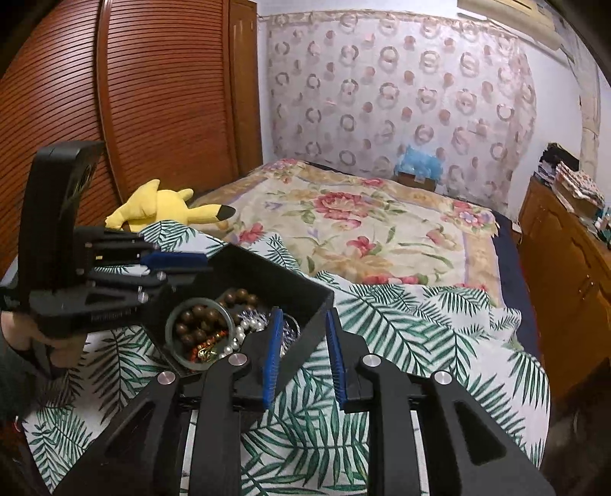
closest to cam between point (256, 221) and point (455, 141)? Answer: Point (256, 221).
Estimate the camera's range to point (372, 110). Answer: ~1.56 m.
Work out which of point (229, 318) and point (272, 123) is closer to the camera. Answer: Point (229, 318).
distance from camera to point (391, 314)? Answer: ~0.23 m.
